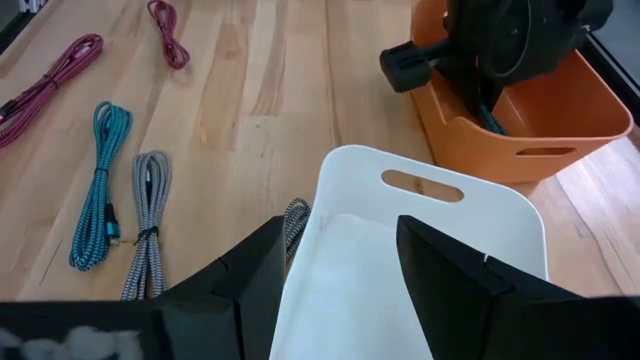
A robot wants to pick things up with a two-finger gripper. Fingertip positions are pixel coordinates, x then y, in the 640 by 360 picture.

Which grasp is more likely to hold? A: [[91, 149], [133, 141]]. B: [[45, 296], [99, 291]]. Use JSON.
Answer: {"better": "A", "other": "misses"}

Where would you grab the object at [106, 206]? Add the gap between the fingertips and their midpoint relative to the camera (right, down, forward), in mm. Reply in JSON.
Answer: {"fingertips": [[84, 178], [125, 172]], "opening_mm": 33, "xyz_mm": [-184, -2, 279]}

